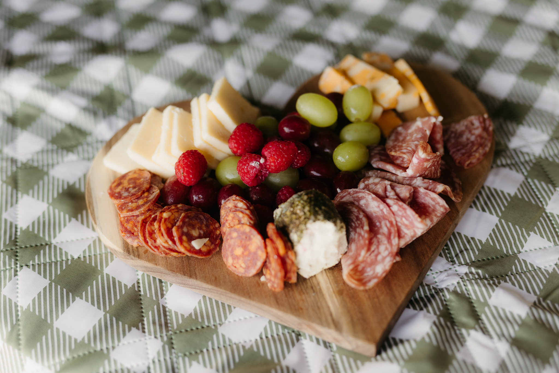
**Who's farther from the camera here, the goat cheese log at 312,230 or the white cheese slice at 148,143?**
white cheese slice

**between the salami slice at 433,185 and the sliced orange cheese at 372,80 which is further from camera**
sliced orange cheese

